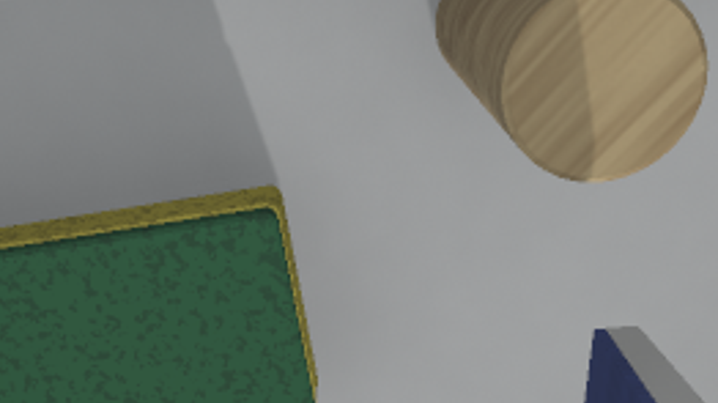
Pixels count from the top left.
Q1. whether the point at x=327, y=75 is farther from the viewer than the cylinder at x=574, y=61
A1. Yes

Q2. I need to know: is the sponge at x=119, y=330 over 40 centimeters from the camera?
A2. No

